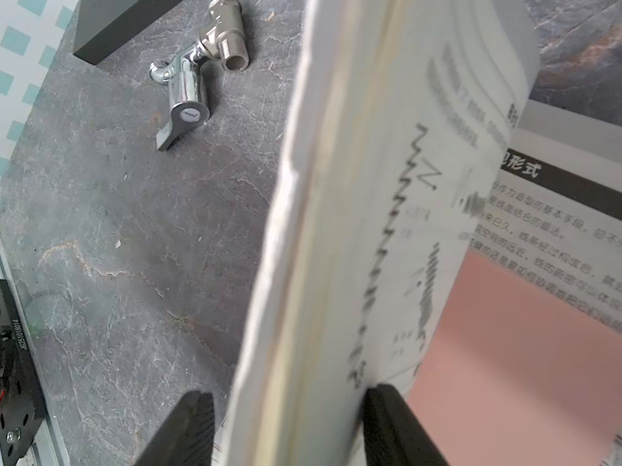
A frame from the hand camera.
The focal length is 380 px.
The range from the camera to the tap at 193,65 is 28.6 cm.
The distance of the pink sticky note at 531,403 from the tap at 193,65 is about 28.4 cm.
Depth comparison of pixel 256,32 and the pink sticky note at 531,403: the farther is pixel 256,32.
The real-world distance between the black box at 127,0 and pixel 601,40 is approximately 37.9 cm.
The estimated depth of pixel 476,460 from the camera is 16.5 cm.
